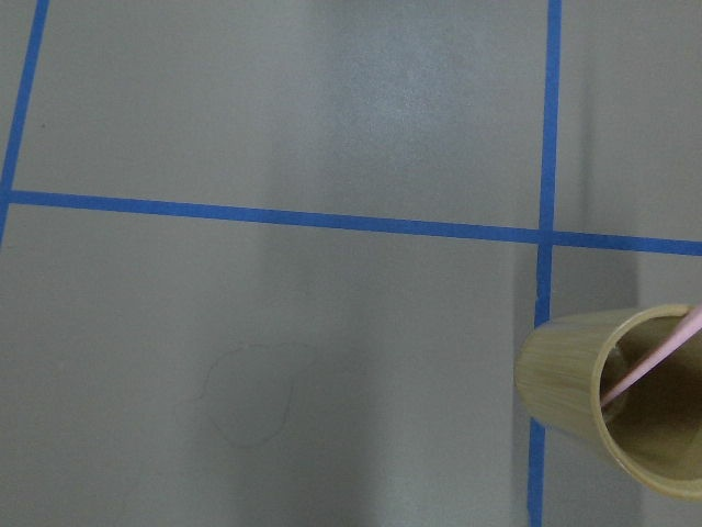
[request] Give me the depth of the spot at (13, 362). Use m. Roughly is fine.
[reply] 0.36 m from the camera.
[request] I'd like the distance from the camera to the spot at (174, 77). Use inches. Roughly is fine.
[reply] The camera is 15 in from the spot at (174, 77).
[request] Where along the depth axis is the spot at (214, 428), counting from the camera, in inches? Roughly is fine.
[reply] It's roughly 14 in from the lens.
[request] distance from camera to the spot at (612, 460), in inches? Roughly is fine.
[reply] 9 in from the camera.
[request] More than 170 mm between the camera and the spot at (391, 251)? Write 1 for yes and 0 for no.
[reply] 1
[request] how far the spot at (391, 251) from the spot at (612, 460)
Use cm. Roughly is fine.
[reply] 19 cm or so.
